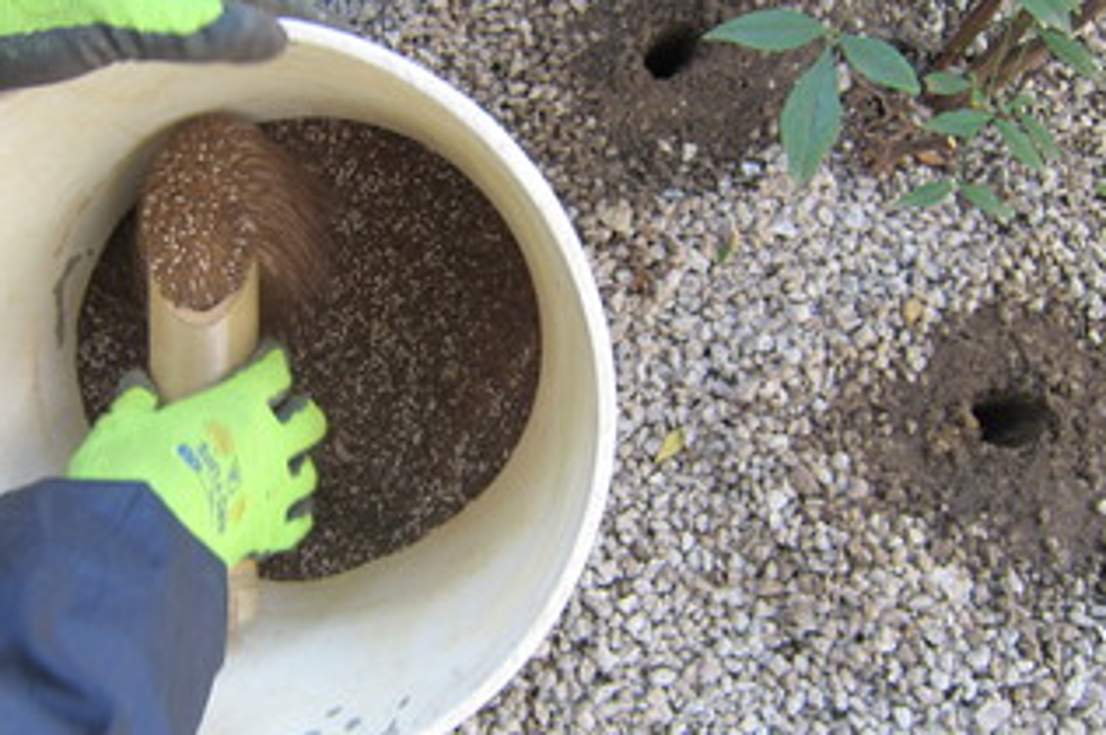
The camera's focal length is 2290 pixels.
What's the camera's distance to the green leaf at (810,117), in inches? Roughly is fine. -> 38
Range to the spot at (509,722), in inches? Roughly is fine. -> 47
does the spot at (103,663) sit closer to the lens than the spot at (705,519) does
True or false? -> True.
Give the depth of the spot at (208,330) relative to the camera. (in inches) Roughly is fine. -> 43
